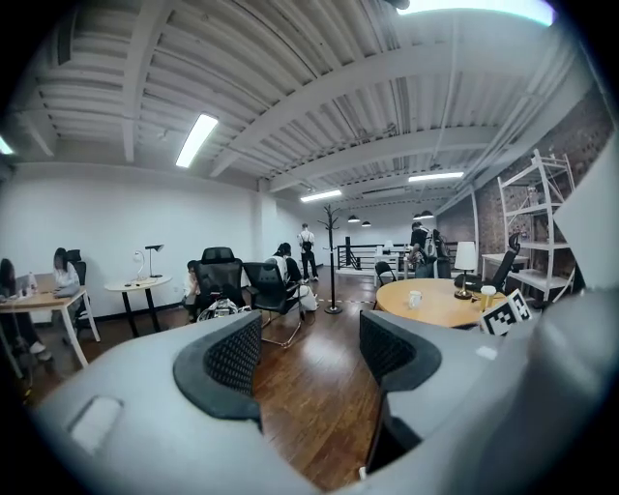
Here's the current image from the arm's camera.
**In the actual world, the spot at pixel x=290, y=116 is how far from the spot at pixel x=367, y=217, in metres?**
4.120 metres

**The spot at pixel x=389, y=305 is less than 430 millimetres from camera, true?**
no

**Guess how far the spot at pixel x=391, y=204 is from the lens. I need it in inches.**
173.4 inches

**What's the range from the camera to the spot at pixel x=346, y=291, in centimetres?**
303.3 centimetres

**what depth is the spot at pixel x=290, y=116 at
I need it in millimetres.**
1342 millimetres

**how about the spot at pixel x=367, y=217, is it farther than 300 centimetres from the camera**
yes

